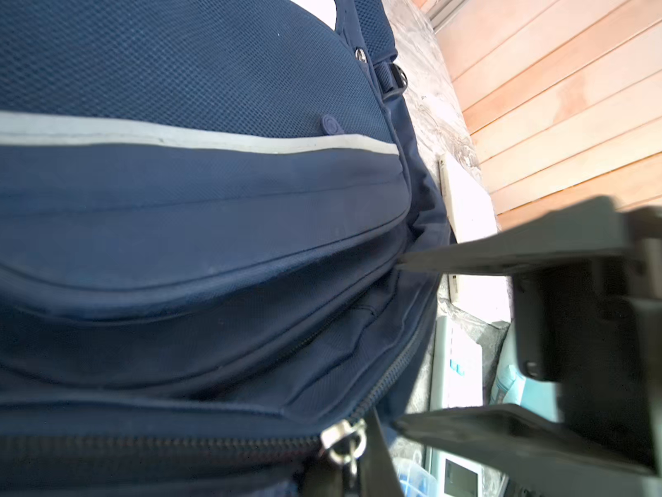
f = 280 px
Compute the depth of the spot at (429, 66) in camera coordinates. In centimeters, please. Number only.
51.5
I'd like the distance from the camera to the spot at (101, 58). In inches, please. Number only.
3.2
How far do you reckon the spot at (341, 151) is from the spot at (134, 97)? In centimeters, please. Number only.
9.2
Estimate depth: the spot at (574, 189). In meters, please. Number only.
0.528
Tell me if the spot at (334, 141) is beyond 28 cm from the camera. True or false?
False.
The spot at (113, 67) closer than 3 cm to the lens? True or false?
False.
